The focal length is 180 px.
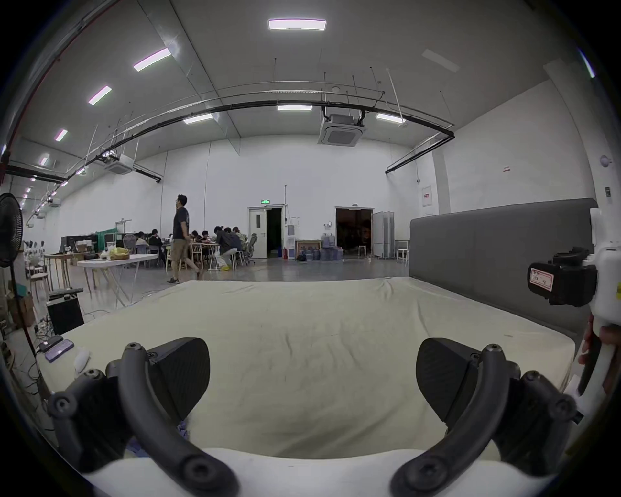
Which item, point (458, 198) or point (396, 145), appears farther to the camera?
point (396, 145)

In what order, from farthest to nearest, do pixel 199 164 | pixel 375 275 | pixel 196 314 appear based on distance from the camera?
pixel 199 164 > pixel 375 275 > pixel 196 314

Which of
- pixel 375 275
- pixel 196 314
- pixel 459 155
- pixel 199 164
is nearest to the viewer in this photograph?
pixel 196 314

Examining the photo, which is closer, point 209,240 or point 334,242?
point 209,240

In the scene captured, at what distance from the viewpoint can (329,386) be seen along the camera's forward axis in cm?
36.4

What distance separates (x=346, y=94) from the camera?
10.255ft

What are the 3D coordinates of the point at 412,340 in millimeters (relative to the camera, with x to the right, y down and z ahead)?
(350, 317, 524)

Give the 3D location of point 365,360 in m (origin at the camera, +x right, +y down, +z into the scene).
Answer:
(0.158, 0.325, 0.458)

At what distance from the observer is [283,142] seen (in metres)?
6.86

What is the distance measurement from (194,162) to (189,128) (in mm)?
1686

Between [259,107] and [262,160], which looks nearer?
[259,107]

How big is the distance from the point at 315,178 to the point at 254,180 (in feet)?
8.21

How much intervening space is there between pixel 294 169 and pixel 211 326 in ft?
23.91

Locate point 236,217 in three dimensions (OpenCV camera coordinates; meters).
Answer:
(-2.981, -1.246, 6.931)

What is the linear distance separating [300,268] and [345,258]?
7.980 feet

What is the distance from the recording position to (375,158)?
23.809 feet

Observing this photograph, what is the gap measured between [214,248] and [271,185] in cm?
351.9

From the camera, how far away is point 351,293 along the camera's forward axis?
3.684ft

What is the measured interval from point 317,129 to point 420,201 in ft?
18.34

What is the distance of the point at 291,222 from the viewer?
7.14 m

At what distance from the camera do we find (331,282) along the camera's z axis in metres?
1.41

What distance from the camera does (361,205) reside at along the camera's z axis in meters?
7.37

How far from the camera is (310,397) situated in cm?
32.8
